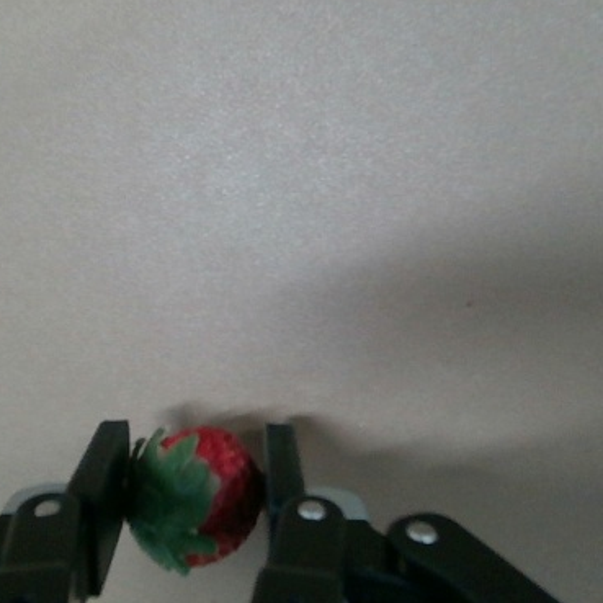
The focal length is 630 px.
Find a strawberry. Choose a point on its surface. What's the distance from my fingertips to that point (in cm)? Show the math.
Where the fingertips would meet: pixel (199, 459), depth ≈ 16.4 cm
Strawberry: pixel (193, 495), depth ≈ 13.6 cm
Ahead = object depth − fingertip depth = 13.6 − 16.4 = -2.8 cm
Right of the fingertips ≈ 0.1 cm
Down from the fingertips ≈ -0.2 cm
Straight-line distance = √(ahead² + right² + down²) = √((-2.8)² + 0.1² + (-0.2)²) = 2.8 cm
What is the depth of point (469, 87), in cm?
15.0
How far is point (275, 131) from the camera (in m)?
0.165
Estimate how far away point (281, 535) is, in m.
0.110
